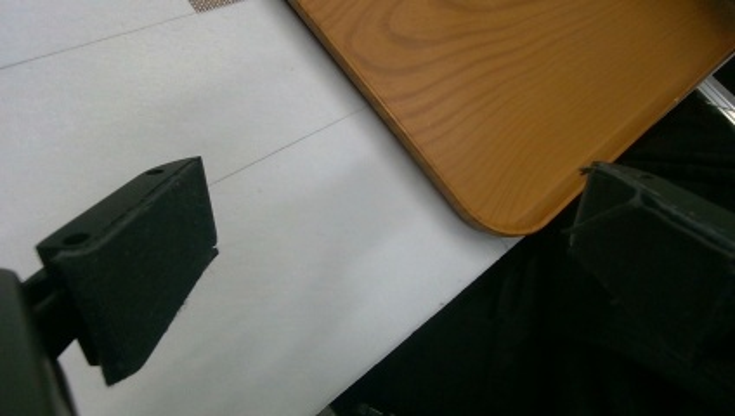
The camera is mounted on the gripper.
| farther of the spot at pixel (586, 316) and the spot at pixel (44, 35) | spot at pixel (586, 316) |
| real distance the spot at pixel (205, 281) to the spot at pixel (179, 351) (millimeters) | 27 |
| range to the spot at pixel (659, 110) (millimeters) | 256 |
